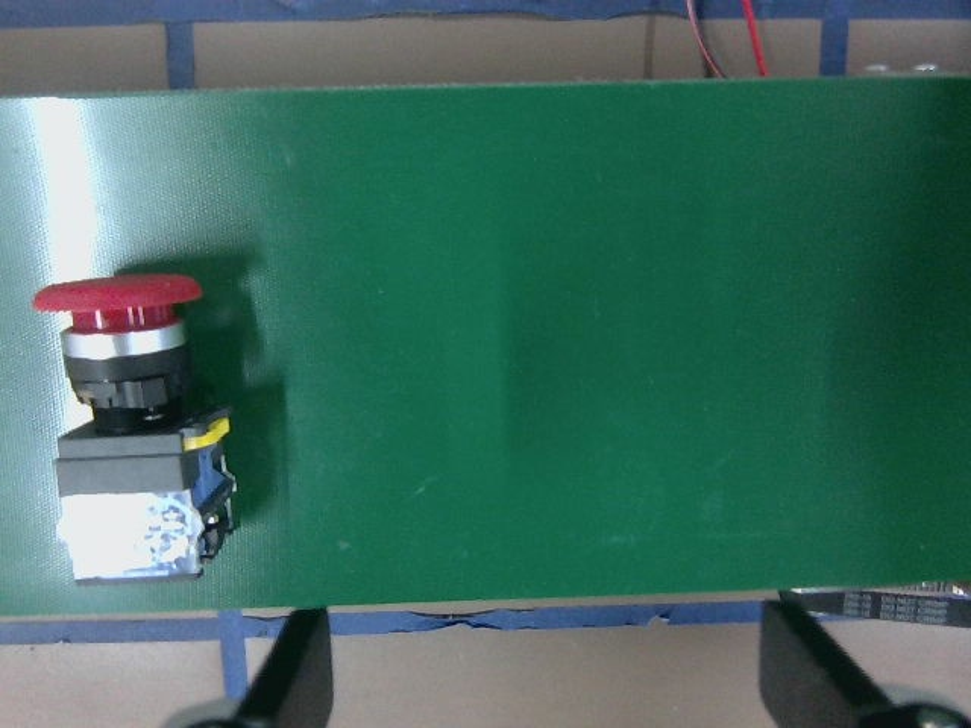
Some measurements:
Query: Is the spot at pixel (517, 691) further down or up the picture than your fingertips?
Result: down
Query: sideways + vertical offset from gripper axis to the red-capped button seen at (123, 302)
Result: left 10.4 centimetres, up 7.1 centimetres
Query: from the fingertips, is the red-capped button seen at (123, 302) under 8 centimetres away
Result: no
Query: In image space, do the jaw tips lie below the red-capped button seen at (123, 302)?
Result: yes
